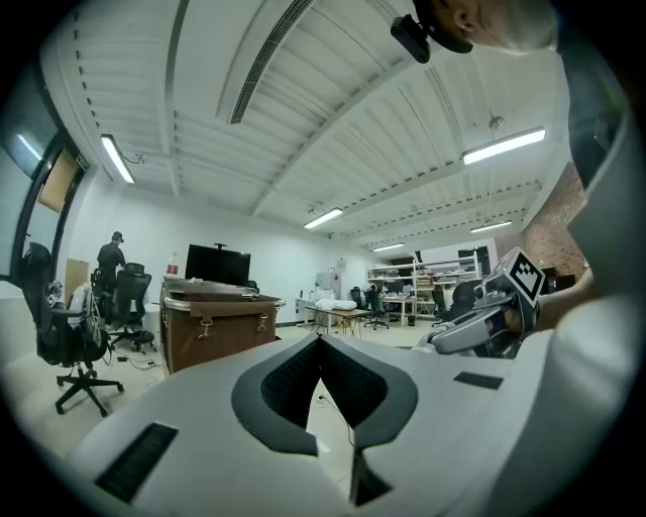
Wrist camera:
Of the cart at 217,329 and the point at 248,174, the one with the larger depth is the point at 248,174.
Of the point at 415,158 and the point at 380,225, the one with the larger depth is the point at 380,225.
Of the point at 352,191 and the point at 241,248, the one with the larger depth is the point at 241,248.
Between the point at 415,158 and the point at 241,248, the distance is 3.9 metres.
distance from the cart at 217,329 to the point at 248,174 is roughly 2.8 metres
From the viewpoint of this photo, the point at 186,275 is 2.2 metres away.
